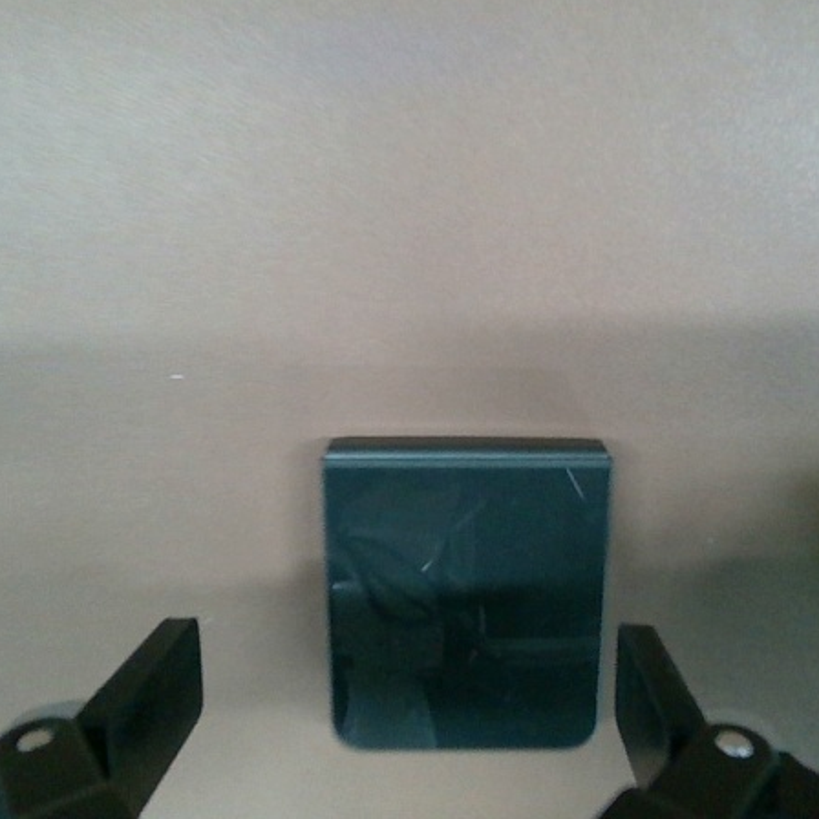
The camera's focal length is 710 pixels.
Does the phone @ column 467, row 591 measure less than 10cm from side to side?
1. No
2. Yes
2
Give me the depth of the phone @ column 467, row 591.
1. 18cm
2. 11cm
1
